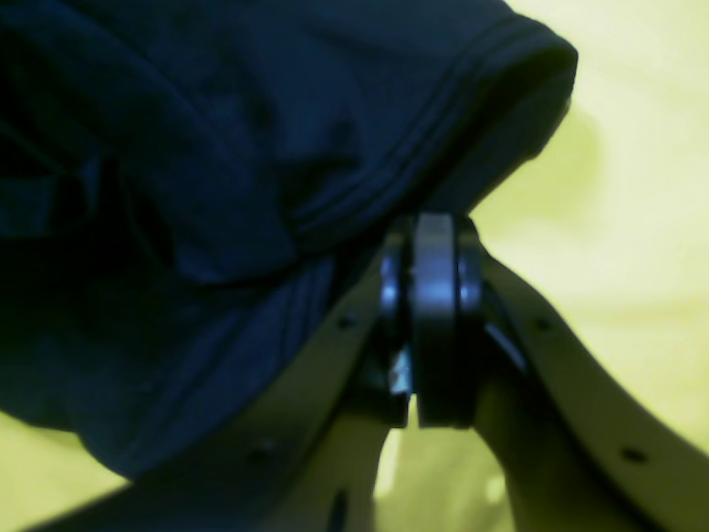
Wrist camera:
Give the depth of pixel (x=379, y=66) relative to the camera. Answer in inches. Answer in JSON.
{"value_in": 5.7}
Straight-line distance, the lifted hem located at (x=440, y=124) to pixel (x=278, y=205) in inches? Answer in JSON.
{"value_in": 2.0}
Is pixel (x=339, y=202) farther from the camera than pixel (x=686, y=100)? Answer in JSON.
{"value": false}
Work out how far pixel (x=289, y=182) is from pixel (x=686, y=100). Answer in inches. Answer in JSON.
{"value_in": 5.9}
distance from camera to the lifted hem located at (x=440, y=124) in inches? Answer in JSON.
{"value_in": 5.5}
Estimate how far from the lens pixel (x=281, y=404) is. Answer in inches. Answer in JSON.
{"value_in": 2.7}
If you measured straight from pixel (x=379, y=66) to pixel (x=281, y=404) with a ruler, what would you get in inches? Answer in JSON.
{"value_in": 4.3}
